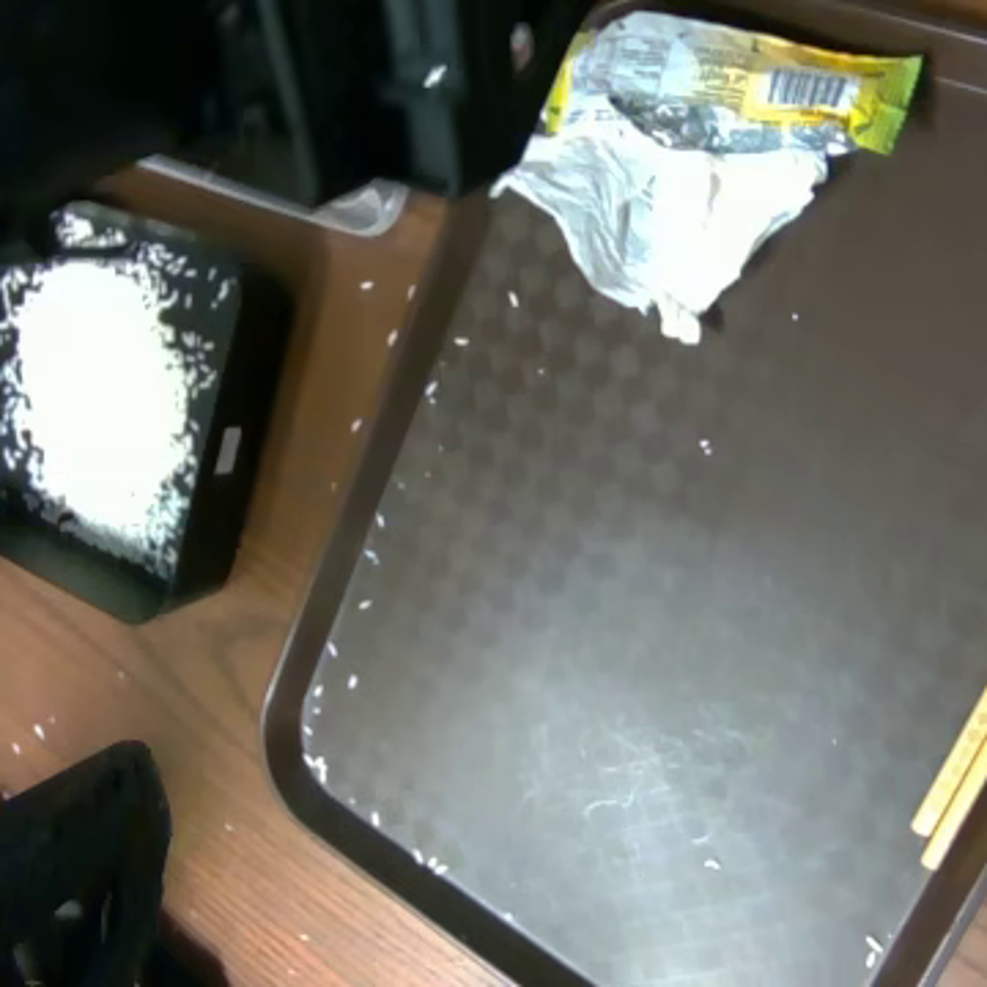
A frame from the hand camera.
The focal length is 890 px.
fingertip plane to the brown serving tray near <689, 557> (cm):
24
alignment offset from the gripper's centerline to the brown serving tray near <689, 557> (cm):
right 4 and down 10
